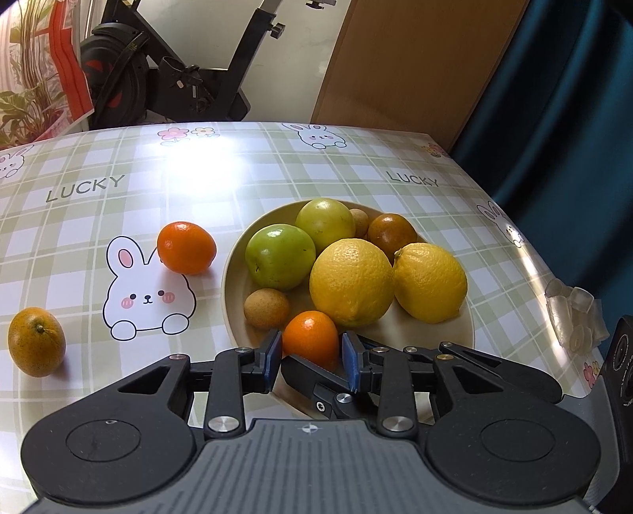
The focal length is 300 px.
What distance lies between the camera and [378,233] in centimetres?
23.8

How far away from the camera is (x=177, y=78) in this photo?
2.034 ft

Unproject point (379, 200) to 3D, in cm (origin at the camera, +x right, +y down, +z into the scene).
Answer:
(8.0, -7.6, 32.7)

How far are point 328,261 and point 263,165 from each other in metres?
0.185

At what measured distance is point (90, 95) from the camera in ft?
2.434

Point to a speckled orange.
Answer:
(36, 342)

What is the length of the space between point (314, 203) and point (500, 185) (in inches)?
19.61

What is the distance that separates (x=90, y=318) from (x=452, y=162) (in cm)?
58.0

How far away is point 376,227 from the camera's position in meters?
0.240

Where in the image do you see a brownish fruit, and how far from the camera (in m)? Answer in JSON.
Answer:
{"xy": [392, 233], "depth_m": 0.233}

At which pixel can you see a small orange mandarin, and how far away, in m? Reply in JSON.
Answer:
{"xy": [311, 337], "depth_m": 0.151}

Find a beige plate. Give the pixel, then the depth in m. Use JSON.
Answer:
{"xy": [467, 330], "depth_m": 0.211}

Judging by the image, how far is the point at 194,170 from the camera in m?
0.282

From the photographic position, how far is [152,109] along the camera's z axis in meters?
0.893

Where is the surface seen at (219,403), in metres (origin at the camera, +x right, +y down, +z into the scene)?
(-0.024, 0.036, 0.069)

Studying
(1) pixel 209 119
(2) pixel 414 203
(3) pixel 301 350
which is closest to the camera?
(3) pixel 301 350

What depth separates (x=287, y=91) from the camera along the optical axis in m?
1.075

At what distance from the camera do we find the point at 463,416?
0.057 metres

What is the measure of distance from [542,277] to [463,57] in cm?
43.1

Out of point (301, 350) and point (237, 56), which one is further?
point (237, 56)

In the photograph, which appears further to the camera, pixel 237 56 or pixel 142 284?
pixel 237 56
